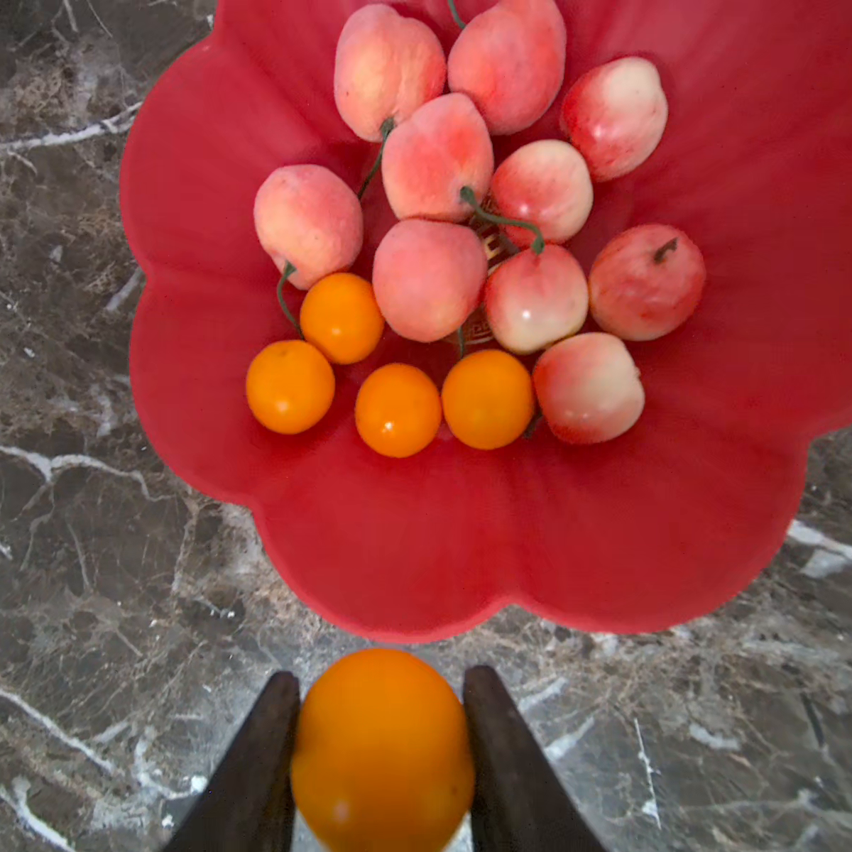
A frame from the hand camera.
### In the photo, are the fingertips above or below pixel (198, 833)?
Above.

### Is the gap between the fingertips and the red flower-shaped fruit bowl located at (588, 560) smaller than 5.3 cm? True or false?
False.

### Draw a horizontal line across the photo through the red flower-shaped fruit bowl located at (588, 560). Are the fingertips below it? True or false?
True.

